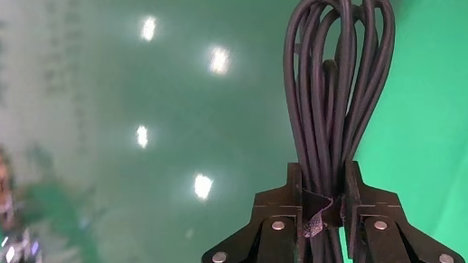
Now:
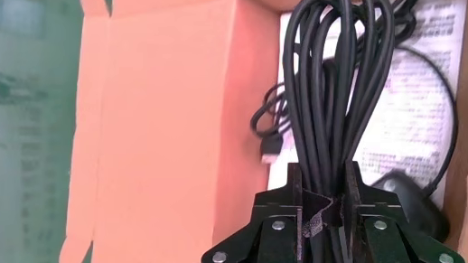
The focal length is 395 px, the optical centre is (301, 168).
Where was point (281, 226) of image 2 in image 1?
on the gripper
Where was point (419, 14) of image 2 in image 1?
out of view
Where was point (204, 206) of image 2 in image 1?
out of view
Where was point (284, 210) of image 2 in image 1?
on the gripper
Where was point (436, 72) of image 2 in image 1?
out of view
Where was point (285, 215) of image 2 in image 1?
on the gripper
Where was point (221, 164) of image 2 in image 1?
out of view
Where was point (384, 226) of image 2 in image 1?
on the gripper
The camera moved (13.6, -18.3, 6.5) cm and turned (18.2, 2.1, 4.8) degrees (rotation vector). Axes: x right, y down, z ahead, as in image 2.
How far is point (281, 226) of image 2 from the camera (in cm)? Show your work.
In image 1: it moves with the camera, so can't triangulate
Depth ~ 12.2 cm
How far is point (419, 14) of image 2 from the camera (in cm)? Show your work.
In image 1: out of view, so can't triangulate
Depth ~ 23.7 cm
